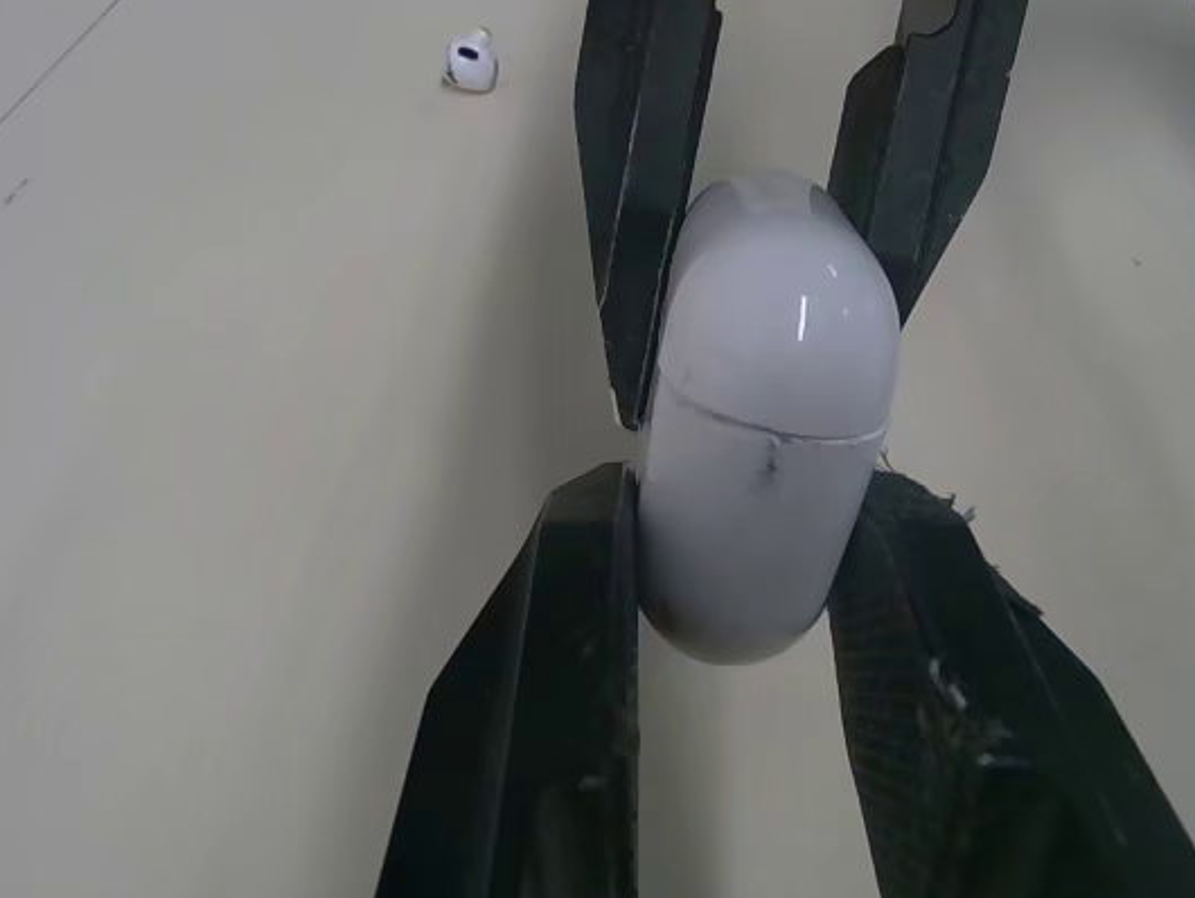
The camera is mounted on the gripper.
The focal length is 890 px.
The actual length of the case located at (758, 416) is close to 4.5 cm.
A gripper closing on the case located at (758, 416) needs an opening of about 1.9 cm.
The depth of the case located at (758, 416) is 6.9 cm.
